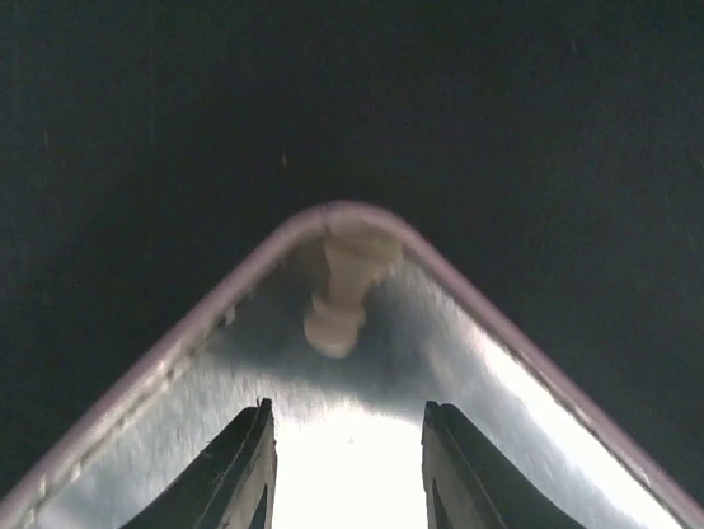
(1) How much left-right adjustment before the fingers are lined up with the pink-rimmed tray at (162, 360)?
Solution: 4.5 cm left
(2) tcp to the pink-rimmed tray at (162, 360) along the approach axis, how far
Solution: 2.6 cm
